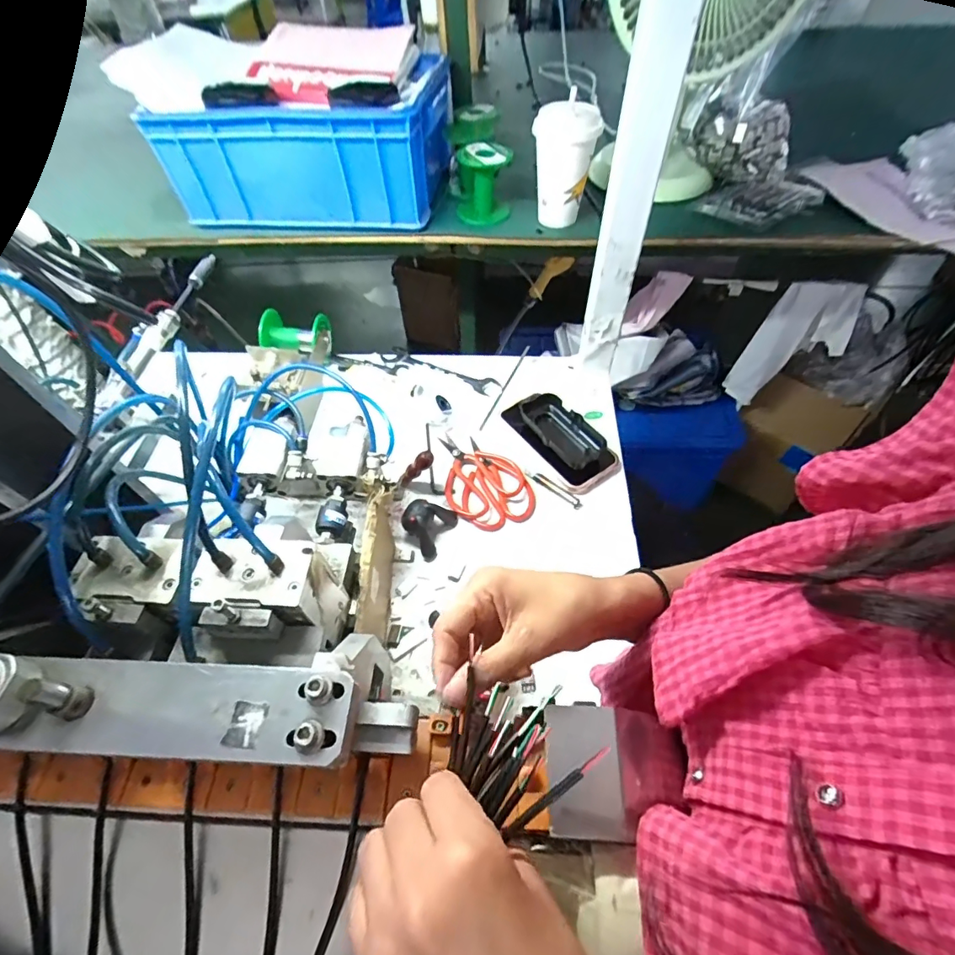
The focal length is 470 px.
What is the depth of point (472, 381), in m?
0.65
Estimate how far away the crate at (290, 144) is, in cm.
61.6
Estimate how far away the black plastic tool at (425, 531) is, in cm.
49.4
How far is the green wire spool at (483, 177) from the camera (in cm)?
60.4
